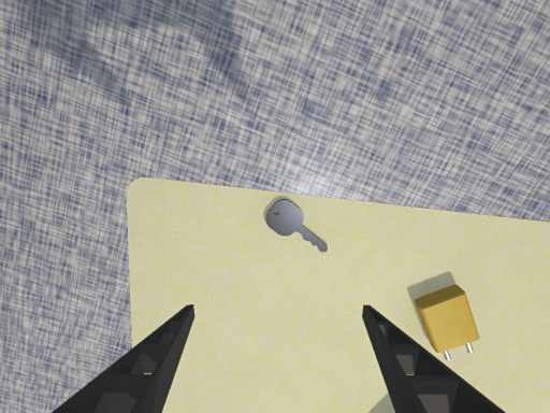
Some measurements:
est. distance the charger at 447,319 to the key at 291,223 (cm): 14.4
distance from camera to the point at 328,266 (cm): 22.4
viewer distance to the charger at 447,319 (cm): 22.2
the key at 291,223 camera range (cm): 21.1
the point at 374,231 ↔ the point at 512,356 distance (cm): 17.6
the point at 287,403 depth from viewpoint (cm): 26.5
